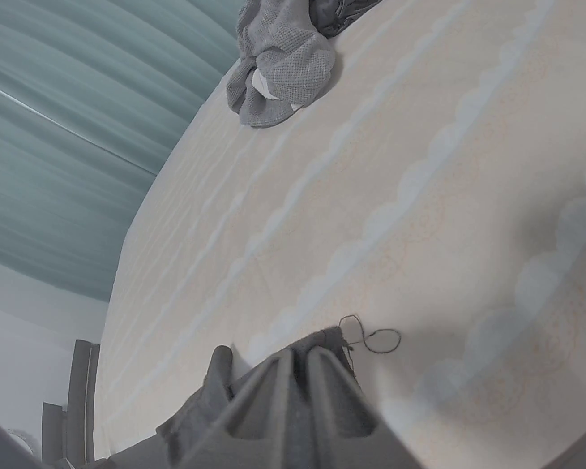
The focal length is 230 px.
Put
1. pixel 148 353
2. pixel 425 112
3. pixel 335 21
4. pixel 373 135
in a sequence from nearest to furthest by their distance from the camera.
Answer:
pixel 425 112, pixel 373 135, pixel 335 21, pixel 148 353

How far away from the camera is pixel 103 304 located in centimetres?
204.0

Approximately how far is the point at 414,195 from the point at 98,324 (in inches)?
110.81

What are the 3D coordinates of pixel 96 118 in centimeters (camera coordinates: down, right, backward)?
(-72.2, -124.5, -109.0)

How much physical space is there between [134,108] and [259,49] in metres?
1.423

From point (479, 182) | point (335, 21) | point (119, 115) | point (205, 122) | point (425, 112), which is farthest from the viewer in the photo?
point (119, 115)

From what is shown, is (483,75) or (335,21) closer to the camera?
(483,75)

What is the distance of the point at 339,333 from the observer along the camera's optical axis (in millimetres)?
112

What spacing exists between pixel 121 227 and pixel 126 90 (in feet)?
3.503

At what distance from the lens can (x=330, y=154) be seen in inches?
6.79

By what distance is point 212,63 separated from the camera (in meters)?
1.142

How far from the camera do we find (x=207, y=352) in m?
0.188

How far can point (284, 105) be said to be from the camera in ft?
0.792

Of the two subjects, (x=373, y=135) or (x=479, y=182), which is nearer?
(x=479, y=182)

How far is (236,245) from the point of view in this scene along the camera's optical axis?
218 millimetres

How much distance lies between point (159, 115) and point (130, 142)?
10.81 inches

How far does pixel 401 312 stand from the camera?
0.098m

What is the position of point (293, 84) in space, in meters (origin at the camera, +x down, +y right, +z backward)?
(-0.150, 0.000, -0.207)

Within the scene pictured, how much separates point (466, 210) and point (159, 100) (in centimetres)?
161.8

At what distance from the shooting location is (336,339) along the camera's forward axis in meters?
0.109

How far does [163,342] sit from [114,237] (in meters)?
1.926

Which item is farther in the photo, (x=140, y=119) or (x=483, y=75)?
(x=140, y=119)

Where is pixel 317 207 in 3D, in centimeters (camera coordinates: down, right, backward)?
(-1.9, 1.7, -16.1)
